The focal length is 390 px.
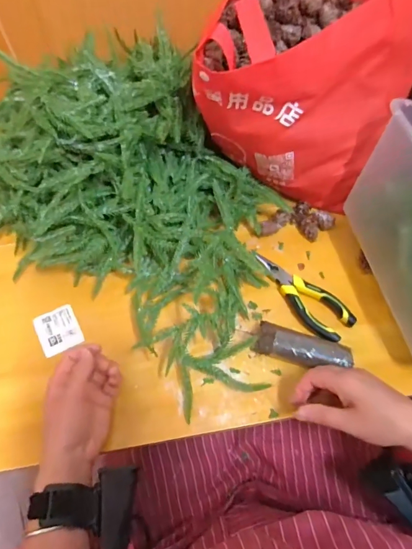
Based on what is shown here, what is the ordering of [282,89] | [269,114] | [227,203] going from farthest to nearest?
1. [227,203]
2. [269,114]
3. [282,89]

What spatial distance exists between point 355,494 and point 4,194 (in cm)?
56.8

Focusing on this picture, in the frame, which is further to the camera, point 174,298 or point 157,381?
point 174,298

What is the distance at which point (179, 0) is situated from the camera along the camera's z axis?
2.092ft

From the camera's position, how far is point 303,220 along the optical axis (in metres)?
0.56

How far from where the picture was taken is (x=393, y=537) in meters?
0.27

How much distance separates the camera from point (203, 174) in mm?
529

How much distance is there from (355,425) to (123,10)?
26.11 inches

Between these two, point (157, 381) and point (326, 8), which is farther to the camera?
point (326, 8)

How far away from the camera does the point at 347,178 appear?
21.67 inches

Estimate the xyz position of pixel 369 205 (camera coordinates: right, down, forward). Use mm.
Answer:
(207, -86, 501)

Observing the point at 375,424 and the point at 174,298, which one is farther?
the point at 174,298

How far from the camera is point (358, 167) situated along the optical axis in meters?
0.53

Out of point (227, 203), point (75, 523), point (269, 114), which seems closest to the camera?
point (75, 523)

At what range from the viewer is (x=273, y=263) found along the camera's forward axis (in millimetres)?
524

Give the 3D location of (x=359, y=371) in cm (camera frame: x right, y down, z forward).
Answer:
(15.3, 9.8, 38.6)

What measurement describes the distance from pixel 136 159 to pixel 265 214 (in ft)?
0.68

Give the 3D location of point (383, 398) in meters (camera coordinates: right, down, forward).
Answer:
(0.162, 0.114, 0.353)

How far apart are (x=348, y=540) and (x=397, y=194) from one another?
354mm

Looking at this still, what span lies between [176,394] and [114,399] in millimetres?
70

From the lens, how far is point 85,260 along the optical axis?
486 mm

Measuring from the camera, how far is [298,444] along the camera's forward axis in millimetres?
456

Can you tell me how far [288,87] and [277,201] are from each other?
162 mm
